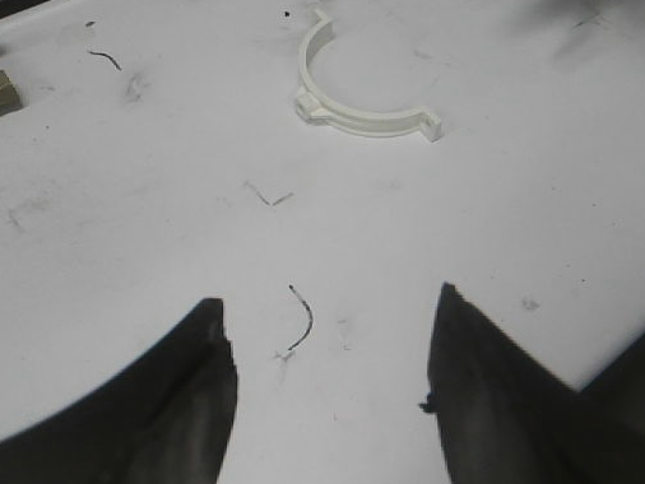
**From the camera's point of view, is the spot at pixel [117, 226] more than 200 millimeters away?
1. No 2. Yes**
2.

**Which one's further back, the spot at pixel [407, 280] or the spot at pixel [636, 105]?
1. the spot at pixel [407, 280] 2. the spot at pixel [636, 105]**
2.

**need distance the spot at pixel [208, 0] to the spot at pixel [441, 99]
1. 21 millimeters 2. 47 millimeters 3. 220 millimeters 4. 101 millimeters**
3.

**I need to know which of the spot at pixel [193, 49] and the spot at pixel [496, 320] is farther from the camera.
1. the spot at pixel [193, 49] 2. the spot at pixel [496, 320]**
1.

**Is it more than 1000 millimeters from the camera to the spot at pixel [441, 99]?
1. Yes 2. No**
2.

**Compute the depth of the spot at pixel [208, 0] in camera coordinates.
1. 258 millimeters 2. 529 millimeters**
2.

